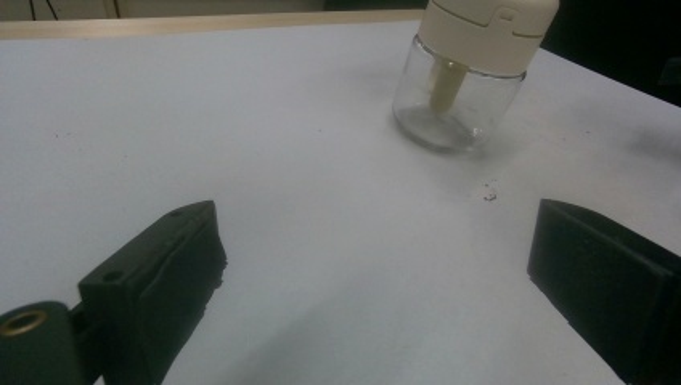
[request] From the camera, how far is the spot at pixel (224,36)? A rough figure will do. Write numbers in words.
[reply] Thirty-five centimetres
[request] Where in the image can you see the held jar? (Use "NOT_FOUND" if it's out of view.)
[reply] NOT_FOUND
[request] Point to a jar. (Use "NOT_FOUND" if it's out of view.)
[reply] (461,89)
